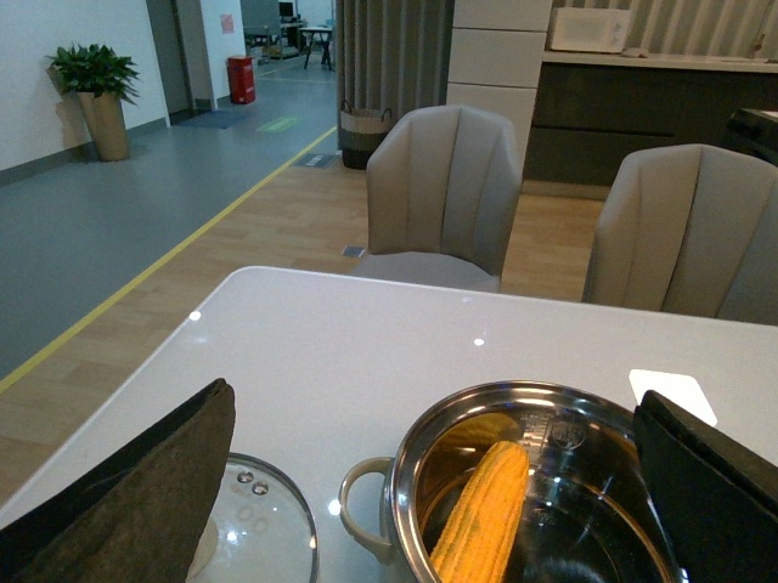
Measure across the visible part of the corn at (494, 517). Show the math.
Actual size ≈ 4.7 cm
Endpoints: (454, 505), (518, 524)
Size in pixels = √((518 − 454)² + (524 − 505)²) = 67 px
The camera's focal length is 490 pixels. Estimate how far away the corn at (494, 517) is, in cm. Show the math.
Distance = focal length × actual size ÷ size in pixels = 490 × 4.7 ÷ 67 = 34.4 cm
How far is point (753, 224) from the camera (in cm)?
108.2
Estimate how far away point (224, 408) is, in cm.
9.4
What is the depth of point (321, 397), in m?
0.617
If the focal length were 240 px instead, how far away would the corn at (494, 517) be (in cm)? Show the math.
Distance = focal length × actual size ÷ size in pixels = 240 × 4.7 ÷ 67 = 16.8 cm
